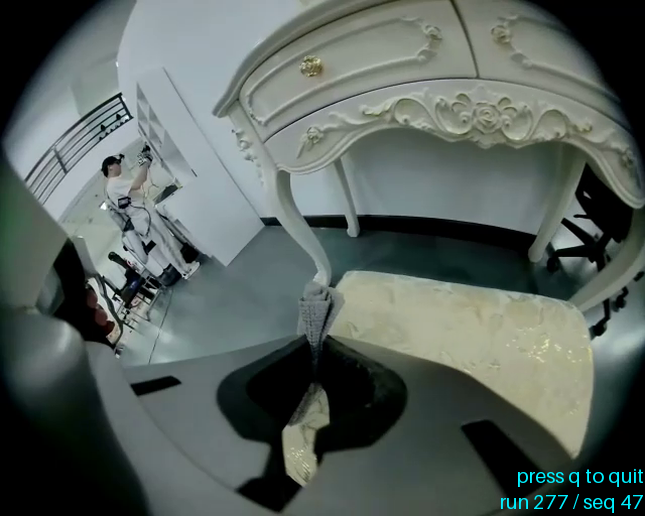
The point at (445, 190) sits 49.1 cm from the camera.
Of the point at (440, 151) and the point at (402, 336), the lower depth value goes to the point at (402, 336).
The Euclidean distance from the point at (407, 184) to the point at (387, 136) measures 22.1 cm.
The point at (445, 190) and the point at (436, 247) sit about 26.6 cm from each other.
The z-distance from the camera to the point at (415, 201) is 60.5 cm.
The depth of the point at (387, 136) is 46.7 cm.
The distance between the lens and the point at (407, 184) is 57.3 cm.
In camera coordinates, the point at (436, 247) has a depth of 62.7 cm.
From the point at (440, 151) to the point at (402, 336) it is 65.9 cm.
